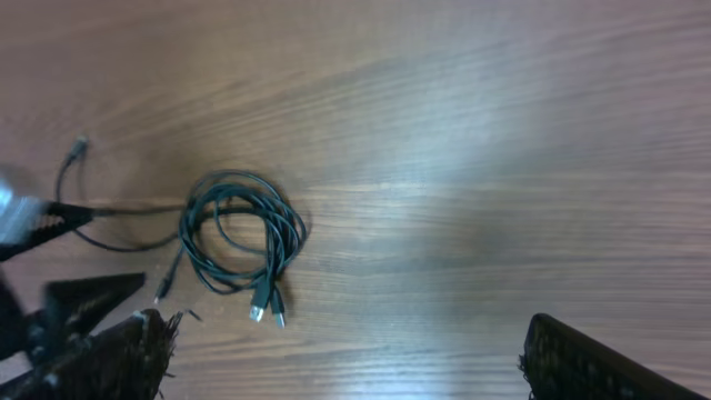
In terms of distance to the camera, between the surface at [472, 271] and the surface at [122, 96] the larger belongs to the surface at [122, 96].
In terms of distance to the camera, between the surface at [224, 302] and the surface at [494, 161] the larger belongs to the surface at [224, 302].
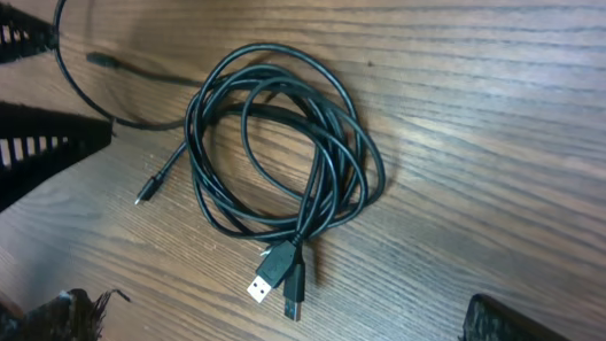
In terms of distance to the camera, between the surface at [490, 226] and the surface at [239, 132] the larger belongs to the surface at [239, 132].
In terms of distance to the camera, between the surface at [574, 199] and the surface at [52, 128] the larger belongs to the surface at [574, 199].
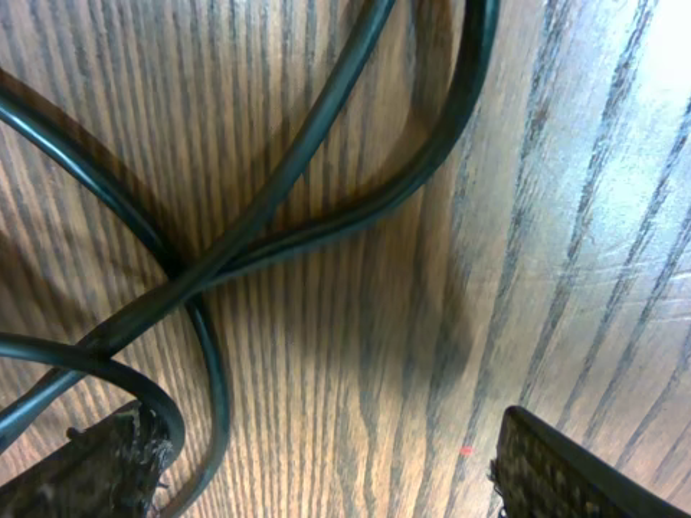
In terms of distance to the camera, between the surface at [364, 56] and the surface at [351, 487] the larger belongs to the surface at [351, 487].
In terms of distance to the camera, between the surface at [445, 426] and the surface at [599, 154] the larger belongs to the surface at [445, 426].
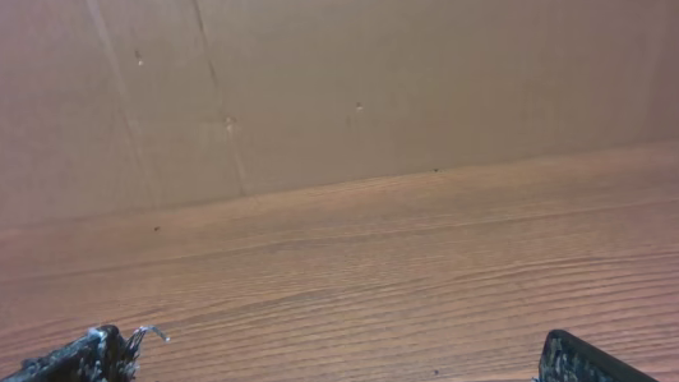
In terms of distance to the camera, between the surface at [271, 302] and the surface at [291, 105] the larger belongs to the surface at [291, 105].
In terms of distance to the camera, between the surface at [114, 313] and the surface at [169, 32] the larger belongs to the surface at [169, 32].
